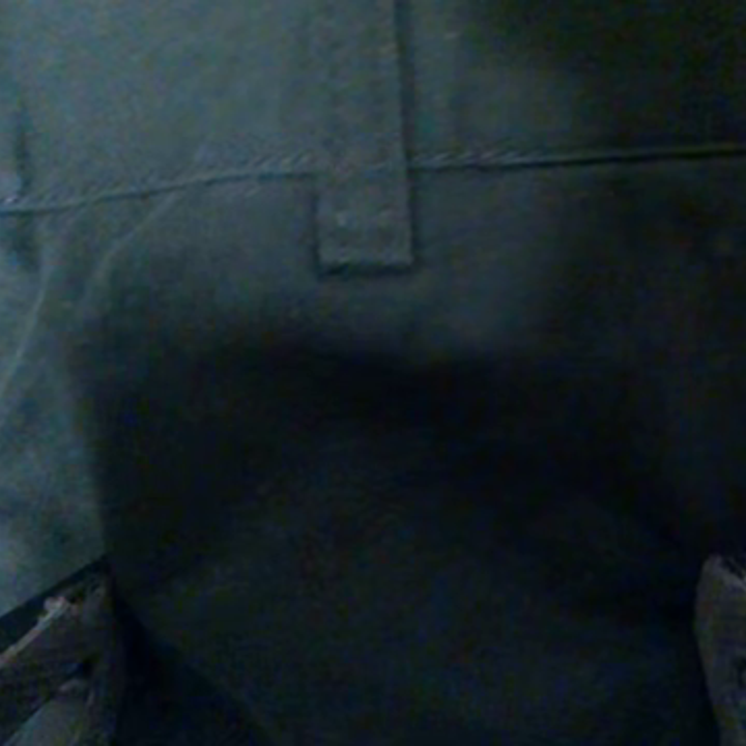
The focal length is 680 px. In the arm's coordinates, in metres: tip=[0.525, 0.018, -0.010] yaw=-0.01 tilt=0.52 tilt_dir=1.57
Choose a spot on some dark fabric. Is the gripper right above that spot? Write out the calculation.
Dark fabric: pixel (411, 467)
Spot straight below the gripper: (407, 610)
Error right in the image ≈ 0.001 m
Error up in the image ≈ 0.020 m
Image right, in the arm's axes = (cos(yaw), sin(yaw)) = (cos(-0.01), sin(-0.01)) = (1.000, -0.010)
Image up, in the arm's axes = (-sin(yaw), cos(yaw)) = (0.010, 1.000)
Move = error right × image right + error up × image up = 0.001 × (1.000, -0.010) + 0.020 × (0.010, 1.000) = (0.001, 0.020) m
New position = tip + move = (0.525, 0.018) + (0.001, 0.020) = (0.526, 0.038) m
Length of the move = √(0.001² + 0.020²) = 0.02002 m
Lined up (within 0.02 m)? 0.02002 ≥ 0.02, so no
